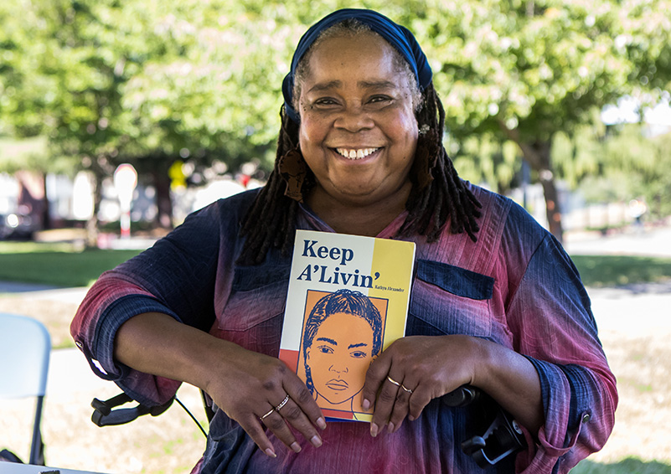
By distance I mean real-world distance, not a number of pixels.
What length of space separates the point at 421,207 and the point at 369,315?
1.20 feet

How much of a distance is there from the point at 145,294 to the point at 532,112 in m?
8.70

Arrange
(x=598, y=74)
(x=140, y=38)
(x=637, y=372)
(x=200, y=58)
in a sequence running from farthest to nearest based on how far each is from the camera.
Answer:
(x=140, y=38)
(x=200, y=58)
(x=598, y=74)
(x=637, y=372)

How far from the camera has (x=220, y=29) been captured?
934cm

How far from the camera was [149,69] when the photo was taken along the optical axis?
12430 mm

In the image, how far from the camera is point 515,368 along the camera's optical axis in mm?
1492

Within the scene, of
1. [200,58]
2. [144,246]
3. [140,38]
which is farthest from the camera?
[144,246]

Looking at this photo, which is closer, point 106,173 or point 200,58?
point 200,58

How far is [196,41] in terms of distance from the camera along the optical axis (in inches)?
395

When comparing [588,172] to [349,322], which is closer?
[349,322]

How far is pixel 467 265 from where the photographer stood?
5.50 feet

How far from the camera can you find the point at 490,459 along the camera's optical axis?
1526mm

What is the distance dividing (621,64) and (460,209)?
7.05 meters

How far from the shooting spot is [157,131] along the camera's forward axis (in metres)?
19.7

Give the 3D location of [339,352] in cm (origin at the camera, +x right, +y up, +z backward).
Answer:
(1, -26, -153)

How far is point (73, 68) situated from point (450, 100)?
1208 cm

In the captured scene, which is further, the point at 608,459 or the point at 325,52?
the point at 608,459

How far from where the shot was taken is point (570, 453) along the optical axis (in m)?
1.56

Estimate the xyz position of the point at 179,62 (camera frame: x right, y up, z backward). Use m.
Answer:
(-2.50, 2.80, -11.04)

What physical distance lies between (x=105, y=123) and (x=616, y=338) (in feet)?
50.6

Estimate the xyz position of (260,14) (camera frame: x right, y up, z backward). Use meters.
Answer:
(-1.00, 2.94, -9.09)

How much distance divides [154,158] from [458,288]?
1173 inches

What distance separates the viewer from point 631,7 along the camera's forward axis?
24.6 ft
